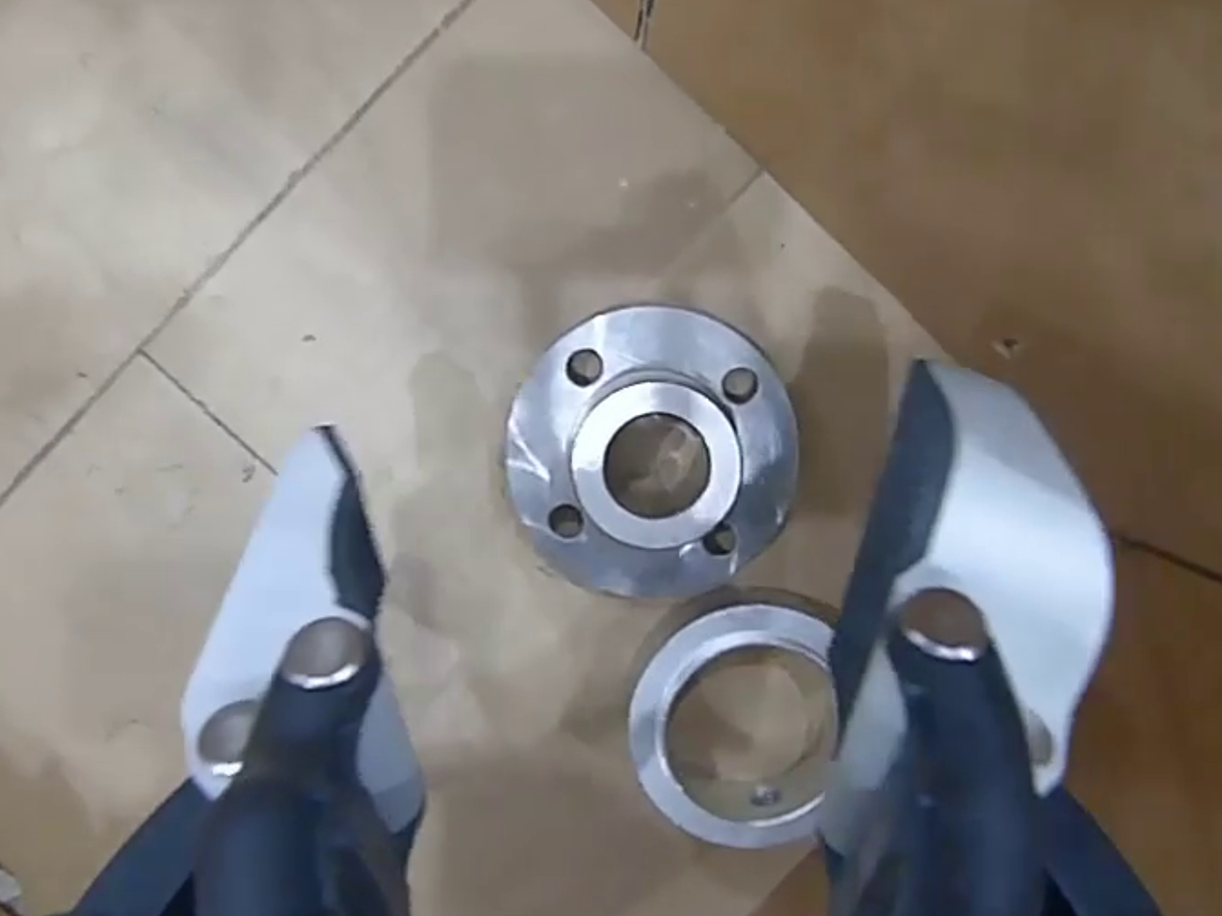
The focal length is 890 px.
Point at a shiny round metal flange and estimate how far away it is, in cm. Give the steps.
Location: (651, 452)
Edge pixels: (643, 597), (659, 306)
Span in the image = √((659 − 643)² + (597 − 306)²) = 291 px
Real span ≈ 5.8 cm
Distance = focal length × real span / span in the image = 890 × 5.8 / 291 = 17.7 cm
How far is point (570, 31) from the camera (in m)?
0.173
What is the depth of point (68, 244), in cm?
17.3
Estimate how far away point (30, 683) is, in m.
0.181
